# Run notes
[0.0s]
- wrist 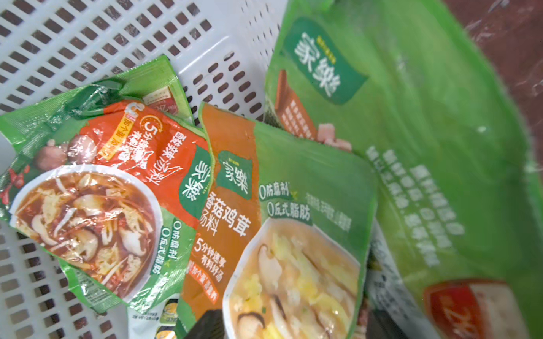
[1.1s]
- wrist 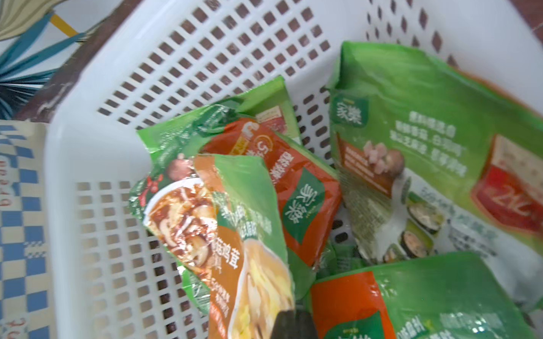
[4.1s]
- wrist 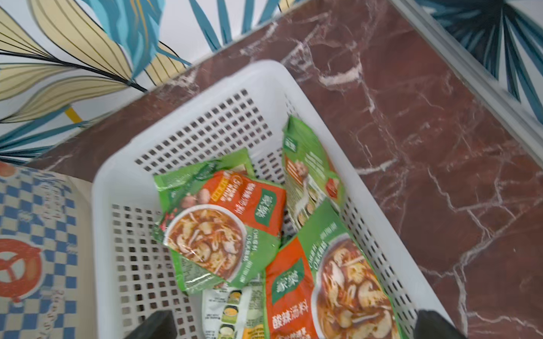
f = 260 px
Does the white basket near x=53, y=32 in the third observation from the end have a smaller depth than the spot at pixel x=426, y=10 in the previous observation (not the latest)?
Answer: no
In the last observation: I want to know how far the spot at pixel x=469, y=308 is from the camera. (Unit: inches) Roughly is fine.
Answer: 9 inches
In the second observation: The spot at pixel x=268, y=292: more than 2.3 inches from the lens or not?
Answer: yes
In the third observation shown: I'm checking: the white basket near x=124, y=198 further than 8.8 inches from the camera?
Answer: yes
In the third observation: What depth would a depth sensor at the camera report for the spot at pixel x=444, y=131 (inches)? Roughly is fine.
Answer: 12 inches
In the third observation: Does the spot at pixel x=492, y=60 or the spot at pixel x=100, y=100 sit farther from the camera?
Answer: the spot at pixel x=100, y=100
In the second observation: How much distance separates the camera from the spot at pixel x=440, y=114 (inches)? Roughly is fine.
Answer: 3 inches
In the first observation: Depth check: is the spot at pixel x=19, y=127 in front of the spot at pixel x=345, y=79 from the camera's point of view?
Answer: no
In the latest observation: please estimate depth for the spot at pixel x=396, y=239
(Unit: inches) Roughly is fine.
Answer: 7 inches
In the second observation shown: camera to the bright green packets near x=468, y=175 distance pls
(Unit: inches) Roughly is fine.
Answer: 3 inches
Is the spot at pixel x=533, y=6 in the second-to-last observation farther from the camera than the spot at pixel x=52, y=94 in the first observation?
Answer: no
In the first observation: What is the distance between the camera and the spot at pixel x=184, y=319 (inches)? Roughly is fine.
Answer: 6 inches
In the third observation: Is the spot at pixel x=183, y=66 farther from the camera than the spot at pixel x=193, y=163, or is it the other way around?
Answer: the spot at pixel x=183, y=66
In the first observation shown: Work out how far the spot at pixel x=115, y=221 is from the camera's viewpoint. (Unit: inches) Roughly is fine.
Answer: 7 inches
